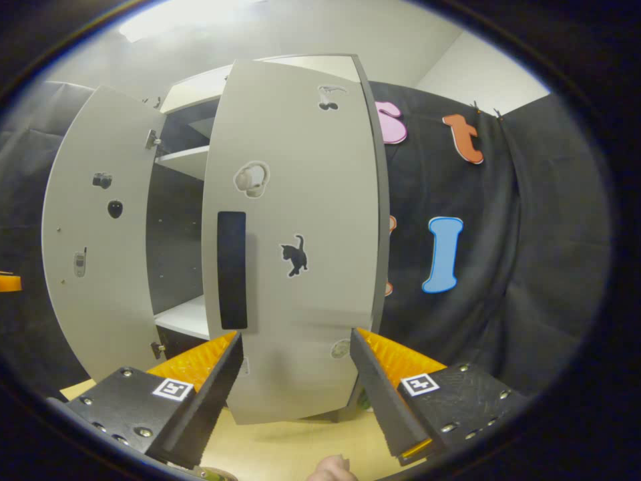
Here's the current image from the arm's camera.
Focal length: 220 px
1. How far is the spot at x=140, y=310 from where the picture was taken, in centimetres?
31.5 cm from the camera.
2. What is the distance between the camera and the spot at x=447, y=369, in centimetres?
About 7.1 cm.
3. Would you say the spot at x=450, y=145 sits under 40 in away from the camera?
yes
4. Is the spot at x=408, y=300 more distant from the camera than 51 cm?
yes
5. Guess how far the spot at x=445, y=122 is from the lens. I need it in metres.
The depth is 0.678 m.
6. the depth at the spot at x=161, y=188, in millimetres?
Looks like 392 mm.
